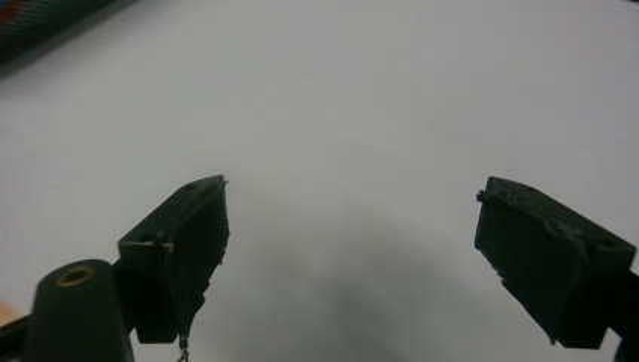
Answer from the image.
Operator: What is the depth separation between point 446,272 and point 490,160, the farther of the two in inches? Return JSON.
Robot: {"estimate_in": 1.8}
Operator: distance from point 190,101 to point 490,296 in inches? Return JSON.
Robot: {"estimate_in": 9.0}
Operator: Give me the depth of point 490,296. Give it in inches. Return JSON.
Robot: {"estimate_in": 6.8}
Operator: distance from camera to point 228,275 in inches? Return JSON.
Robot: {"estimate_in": 6.7}
